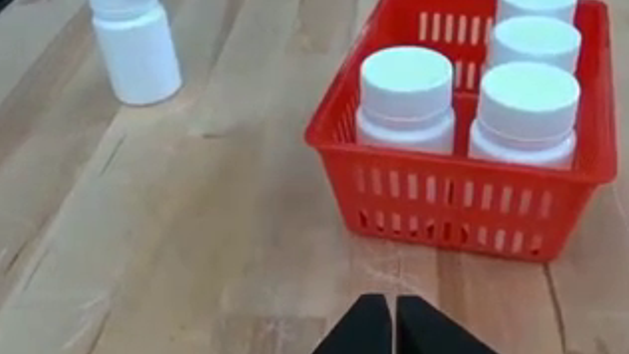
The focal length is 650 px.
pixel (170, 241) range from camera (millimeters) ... 292
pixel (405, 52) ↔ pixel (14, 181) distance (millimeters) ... 208
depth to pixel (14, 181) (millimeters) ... 336
